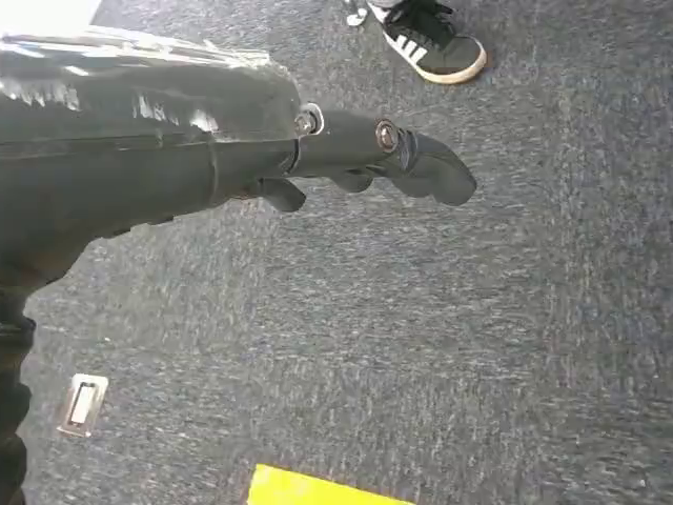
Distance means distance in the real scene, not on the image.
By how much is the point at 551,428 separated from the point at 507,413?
0.052 metres

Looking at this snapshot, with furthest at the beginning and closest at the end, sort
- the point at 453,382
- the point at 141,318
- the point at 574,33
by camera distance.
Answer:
the point at 141,318, the point at 574,33, the point at 453,382

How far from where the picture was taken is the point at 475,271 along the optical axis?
652 mm

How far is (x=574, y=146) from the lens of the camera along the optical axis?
2.153 feet

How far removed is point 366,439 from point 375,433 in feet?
0.053

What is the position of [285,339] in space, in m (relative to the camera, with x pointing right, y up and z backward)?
(-0.085, -0.146, -0.771)

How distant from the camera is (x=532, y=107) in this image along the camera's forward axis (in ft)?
2.353

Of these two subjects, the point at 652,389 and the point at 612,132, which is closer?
the point at 652,389

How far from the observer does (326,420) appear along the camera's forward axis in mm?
677

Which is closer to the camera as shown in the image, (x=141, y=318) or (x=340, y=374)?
(x=340, y=374)

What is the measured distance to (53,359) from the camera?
3.473 ft

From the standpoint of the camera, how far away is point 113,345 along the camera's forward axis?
97.9 cm

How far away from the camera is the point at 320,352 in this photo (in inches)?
28.65

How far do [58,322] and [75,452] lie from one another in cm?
33.6

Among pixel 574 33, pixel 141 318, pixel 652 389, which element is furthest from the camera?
pixel 141 318

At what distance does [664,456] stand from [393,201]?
495 millimetres

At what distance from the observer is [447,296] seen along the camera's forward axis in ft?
2.162

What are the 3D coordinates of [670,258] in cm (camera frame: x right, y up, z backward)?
(40.5, -0.7, -53.9)

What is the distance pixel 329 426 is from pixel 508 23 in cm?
75.5

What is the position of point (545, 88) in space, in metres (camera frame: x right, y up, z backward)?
(0.334, 0.262, -0.721)

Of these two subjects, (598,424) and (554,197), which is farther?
(554,197)

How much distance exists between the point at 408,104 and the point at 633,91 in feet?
1.181

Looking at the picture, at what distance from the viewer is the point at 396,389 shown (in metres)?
0.641
